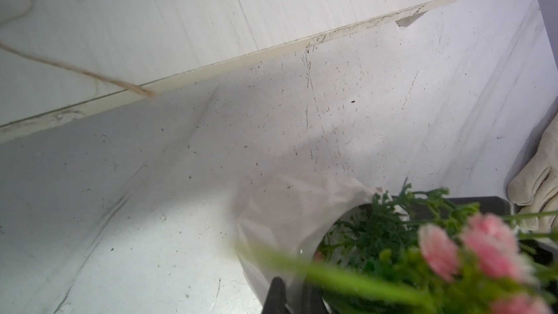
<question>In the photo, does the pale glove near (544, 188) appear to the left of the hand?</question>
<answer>Nope.</answer>
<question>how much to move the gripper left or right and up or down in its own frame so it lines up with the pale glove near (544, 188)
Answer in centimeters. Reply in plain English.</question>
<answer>Move the gripper 35.9 cm right and 8.6 cm down.</answer>
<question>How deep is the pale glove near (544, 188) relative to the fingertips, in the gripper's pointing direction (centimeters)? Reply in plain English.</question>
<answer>Looks like 20.9 cm.</answer>
